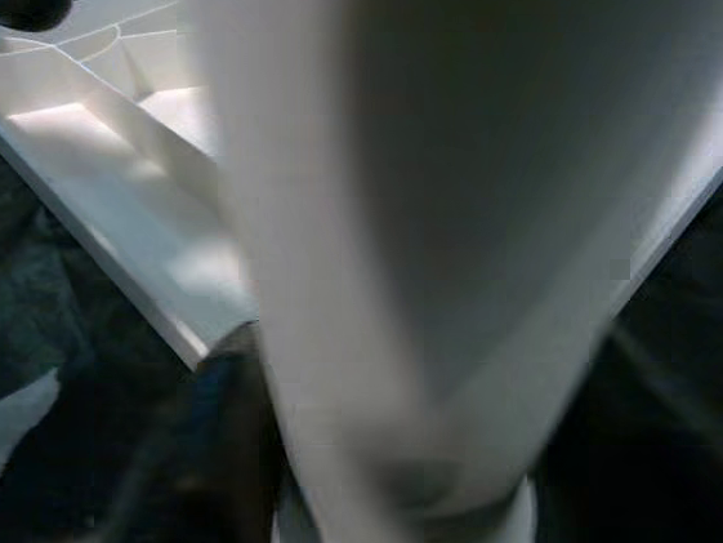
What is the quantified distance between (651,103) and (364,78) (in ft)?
0.10

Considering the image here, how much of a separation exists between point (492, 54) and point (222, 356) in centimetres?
4.8

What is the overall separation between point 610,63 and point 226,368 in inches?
2.12

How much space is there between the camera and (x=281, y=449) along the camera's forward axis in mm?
64

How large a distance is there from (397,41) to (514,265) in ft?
0.09

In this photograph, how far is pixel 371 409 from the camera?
0.06 meters

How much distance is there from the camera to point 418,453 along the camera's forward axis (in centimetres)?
5.8

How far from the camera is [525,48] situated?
1.84 inches

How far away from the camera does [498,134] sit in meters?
0.05

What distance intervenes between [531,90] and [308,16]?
0.02 metres

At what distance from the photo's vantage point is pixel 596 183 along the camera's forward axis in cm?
5.8

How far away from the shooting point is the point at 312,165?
0.175 feet

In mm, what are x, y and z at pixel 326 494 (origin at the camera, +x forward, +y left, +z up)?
(65, 4, -28)

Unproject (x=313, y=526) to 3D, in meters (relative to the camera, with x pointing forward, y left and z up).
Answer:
(0.070, 0.006, -0.034)

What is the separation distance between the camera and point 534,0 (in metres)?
0.04

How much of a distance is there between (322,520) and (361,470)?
0.044ft

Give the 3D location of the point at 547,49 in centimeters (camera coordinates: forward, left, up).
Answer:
(4.7, -1.7, 2.0)

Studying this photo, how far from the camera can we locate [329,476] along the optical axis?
0.208 feet
